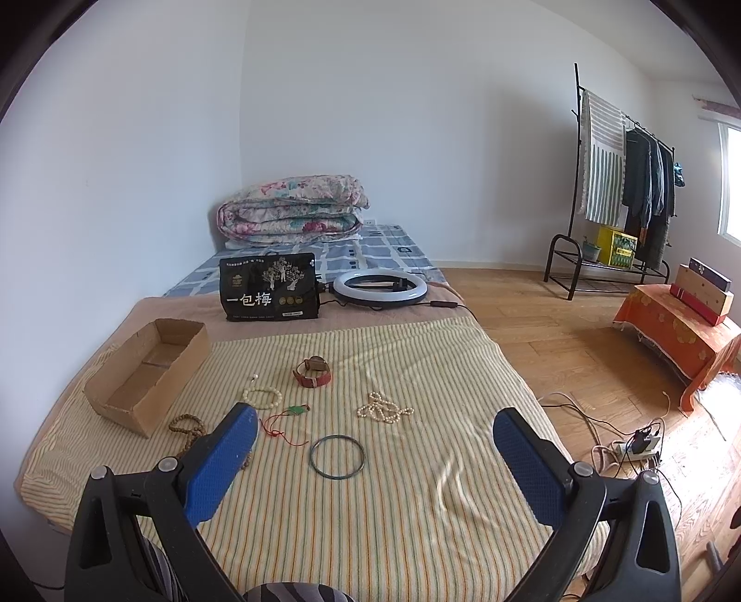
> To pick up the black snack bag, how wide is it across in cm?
15 cm
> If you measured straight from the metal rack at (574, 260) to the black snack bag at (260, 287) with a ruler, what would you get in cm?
187 cm
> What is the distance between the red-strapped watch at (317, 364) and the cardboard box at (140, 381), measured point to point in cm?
37 cm
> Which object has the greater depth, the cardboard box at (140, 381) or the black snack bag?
The black snack bag
